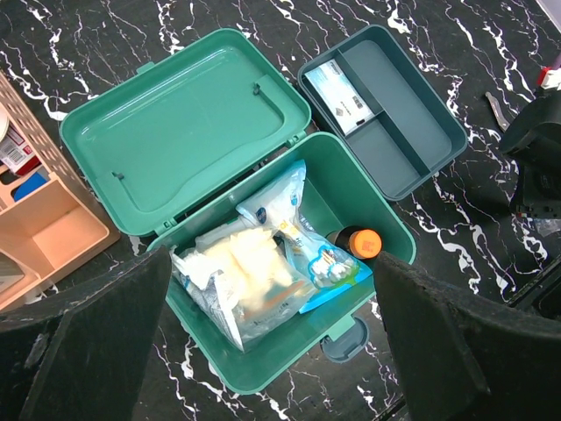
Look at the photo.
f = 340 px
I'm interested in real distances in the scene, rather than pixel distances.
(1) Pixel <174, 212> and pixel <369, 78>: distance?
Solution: 34.4cm
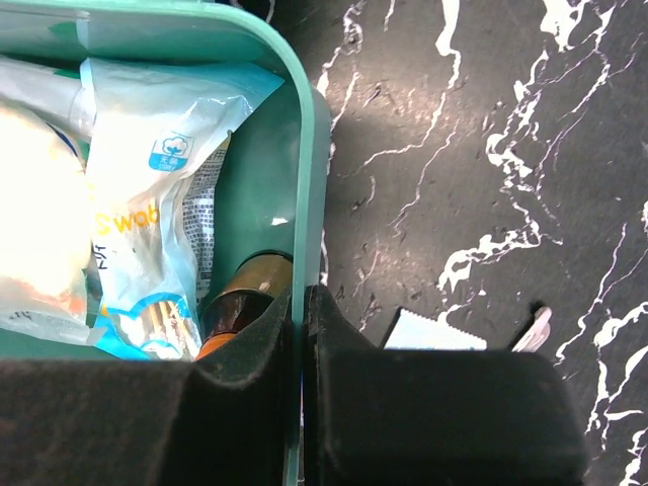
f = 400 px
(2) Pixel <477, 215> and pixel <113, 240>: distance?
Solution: 18.6cm
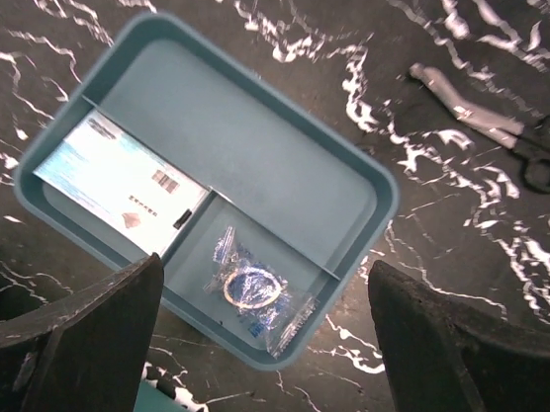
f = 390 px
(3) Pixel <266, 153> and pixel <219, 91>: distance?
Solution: 5.7cm
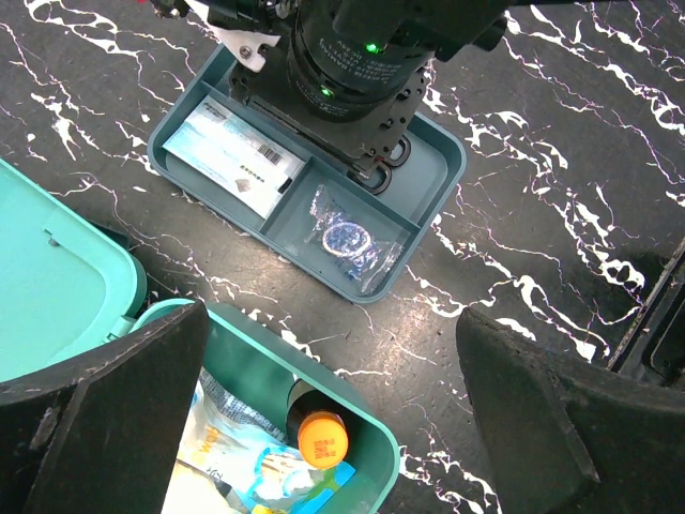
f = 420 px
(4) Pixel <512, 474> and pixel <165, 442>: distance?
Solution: 9.1cm
